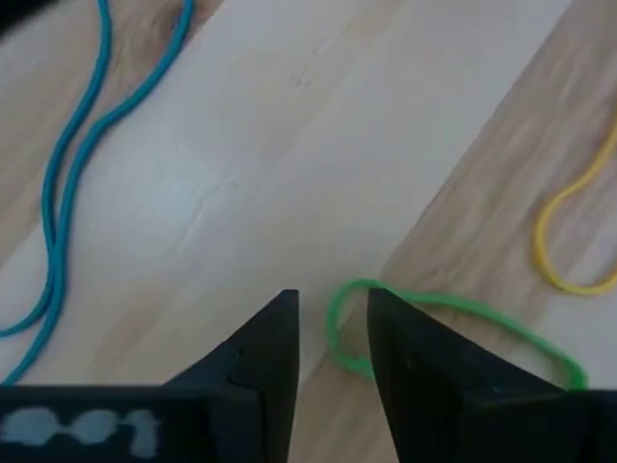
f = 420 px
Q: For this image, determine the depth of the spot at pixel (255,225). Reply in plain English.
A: Its depth is about 0.124 metres.
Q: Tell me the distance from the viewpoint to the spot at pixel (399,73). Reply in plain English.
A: 0.133 metres or so.
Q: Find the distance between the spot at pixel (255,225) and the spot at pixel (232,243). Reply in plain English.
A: Looks like 0.009 metres.
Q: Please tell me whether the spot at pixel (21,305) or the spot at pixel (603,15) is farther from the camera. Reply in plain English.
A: The spot at pixel (603,15) is the farther one.
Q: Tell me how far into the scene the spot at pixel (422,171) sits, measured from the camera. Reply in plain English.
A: Approximately 0.130 metres.
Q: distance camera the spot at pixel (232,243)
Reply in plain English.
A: The camera is 0.123 metres from the spot at pixel (232,243).
